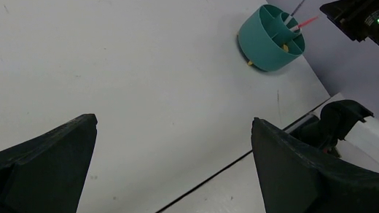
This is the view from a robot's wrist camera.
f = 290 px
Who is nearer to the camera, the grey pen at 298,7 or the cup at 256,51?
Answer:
the cup
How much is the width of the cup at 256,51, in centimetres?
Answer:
I'd estimate 15.0 cm.
